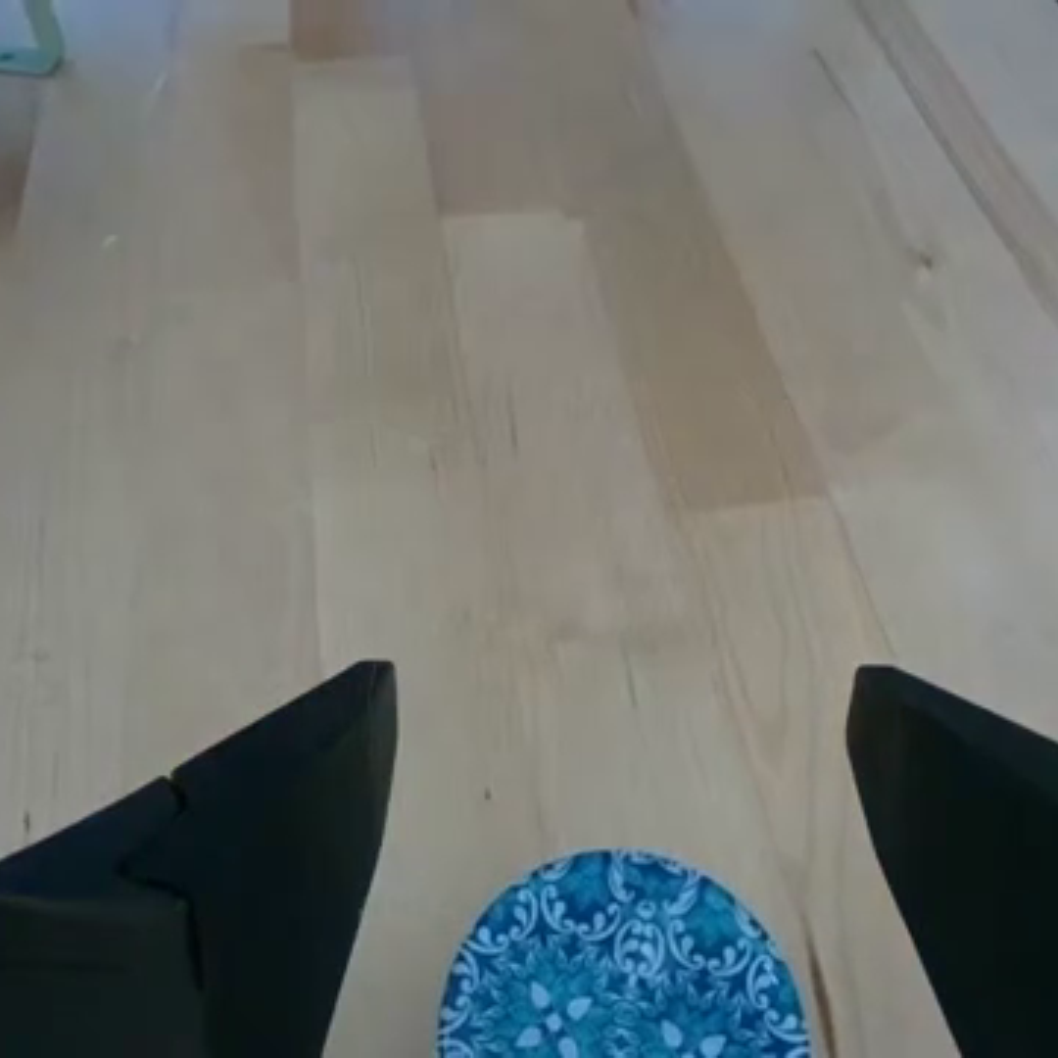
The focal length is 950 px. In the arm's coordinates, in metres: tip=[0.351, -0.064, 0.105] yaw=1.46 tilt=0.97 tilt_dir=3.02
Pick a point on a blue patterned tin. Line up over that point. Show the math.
Blue patterned tin: pixel (612, 956)
Where the gripper would land: (580, 890)
Error right in the image ≈ 0.005 m
Error up in the image ≈ -0.010 m
Image right, in the arm's axes = (cos(yaw), sin(yaw)) = (cos(1.46), sin(1.46)) = (0.111, 0.994)
Image up, in the arm's axes = (-sin(yaw), cos(yaw)) = (-0.994, 0.111)
Move = error right × image right + error up × image up = 0.005 × (0.111, 0.994) + (-0.010) × (-0.994, 0.111) = (0.010, 0.004) m
New position = tip + move = (0.351, -0.064) + (0.010, 0.004) = (0.361, -0.060) m
Length of the move = √(0.010² + 0.004²) = 0.011 m
Already lined up (within 0.02 m)? 0.011 < 0.02, so yes
